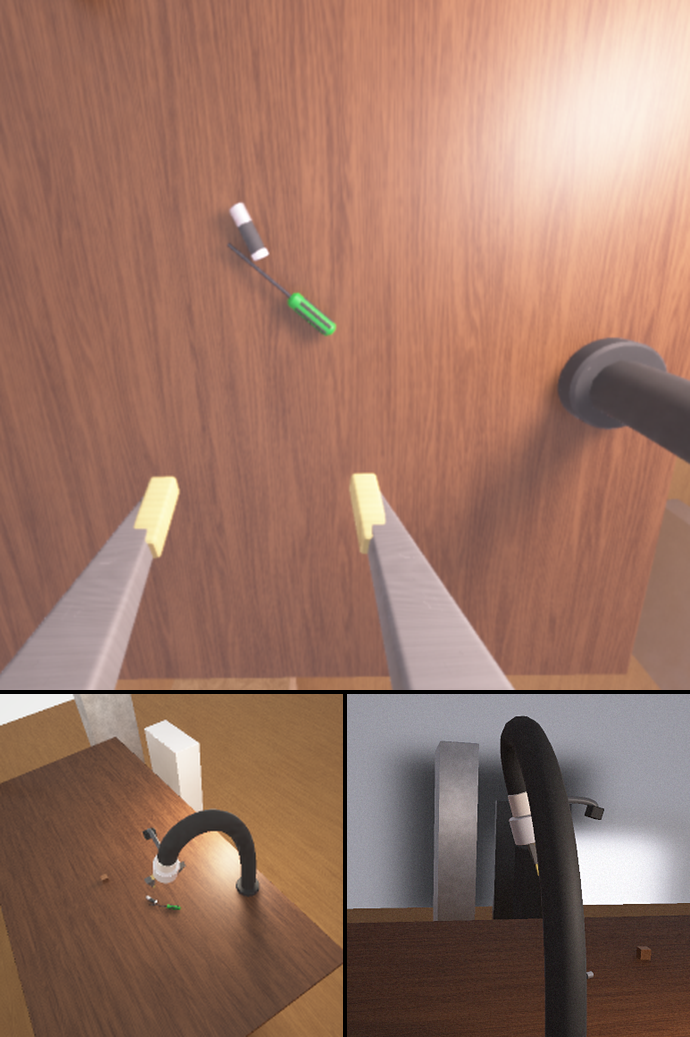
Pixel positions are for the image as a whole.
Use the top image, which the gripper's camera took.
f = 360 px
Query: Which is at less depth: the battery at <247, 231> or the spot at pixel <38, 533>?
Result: Should be the battery at <247, 231>.
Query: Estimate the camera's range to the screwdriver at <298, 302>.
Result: I'd say 33.2 centimetres.
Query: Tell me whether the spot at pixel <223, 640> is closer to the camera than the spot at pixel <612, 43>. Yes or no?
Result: No.
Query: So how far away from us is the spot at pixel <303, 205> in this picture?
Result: The depth is 32.6 centimetres.
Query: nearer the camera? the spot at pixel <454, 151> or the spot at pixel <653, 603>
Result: The closer one is the spot at pixel <454, 151>.
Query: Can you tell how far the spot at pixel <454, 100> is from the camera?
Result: Somewhere near 32.1 centimetres.
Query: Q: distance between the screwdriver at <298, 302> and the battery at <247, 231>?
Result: Roughly 7.8 centimetres.
